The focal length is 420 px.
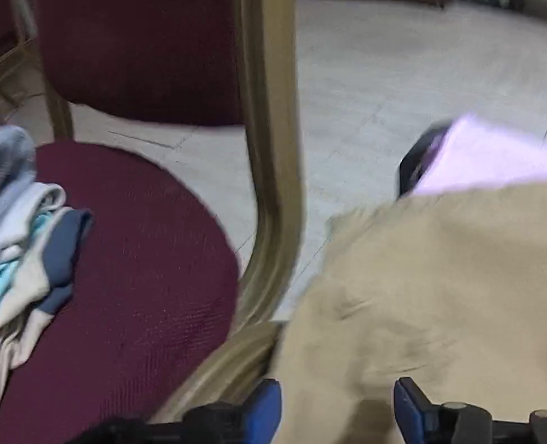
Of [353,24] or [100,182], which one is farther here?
[353,24]

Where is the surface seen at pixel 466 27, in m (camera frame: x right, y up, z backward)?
(0.757, 0.856, -1.475)

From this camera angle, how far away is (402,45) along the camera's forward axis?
1.39 m

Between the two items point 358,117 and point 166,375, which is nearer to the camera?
point 166,375

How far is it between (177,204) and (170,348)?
0.09 metres

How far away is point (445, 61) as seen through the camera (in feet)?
4.12

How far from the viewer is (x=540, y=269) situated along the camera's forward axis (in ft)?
0.59

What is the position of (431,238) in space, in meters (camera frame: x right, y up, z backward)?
(0.084, -0.008, -0.209)

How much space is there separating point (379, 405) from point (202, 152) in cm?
106.0

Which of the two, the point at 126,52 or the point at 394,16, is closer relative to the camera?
the point at 126,52

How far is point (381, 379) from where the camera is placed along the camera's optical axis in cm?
16.2

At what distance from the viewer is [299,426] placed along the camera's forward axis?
0.522ft

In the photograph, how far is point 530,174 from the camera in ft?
0.81

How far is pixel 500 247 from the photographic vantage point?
194 millimetres

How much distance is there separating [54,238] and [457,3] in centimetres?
211.8

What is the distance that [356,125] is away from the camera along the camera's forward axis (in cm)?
106.8

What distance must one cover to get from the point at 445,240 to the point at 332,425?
0.373ft
